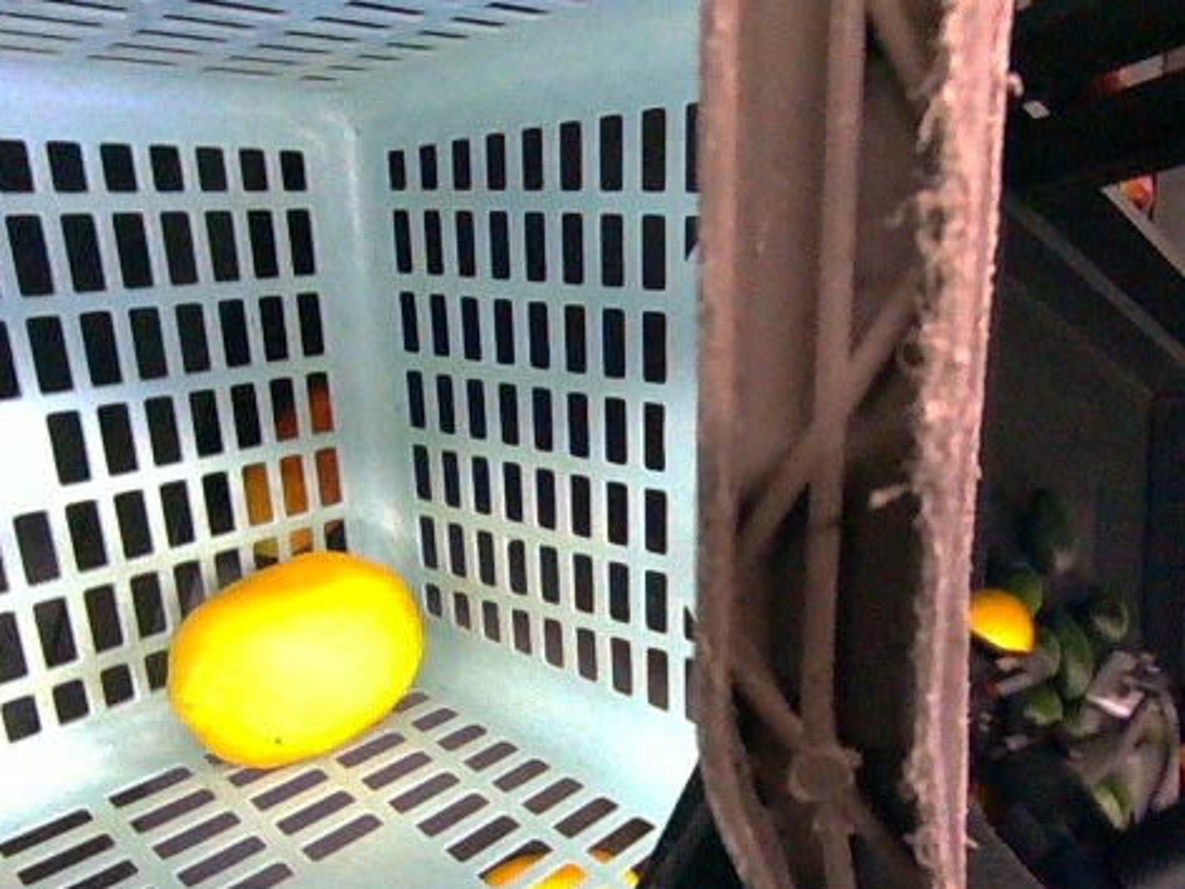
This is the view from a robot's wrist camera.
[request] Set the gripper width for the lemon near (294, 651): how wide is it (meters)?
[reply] Around 0.078 m across.
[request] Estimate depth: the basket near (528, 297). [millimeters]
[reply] 298 mm or so.
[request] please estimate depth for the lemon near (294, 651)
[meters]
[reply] Around 0.304 m.
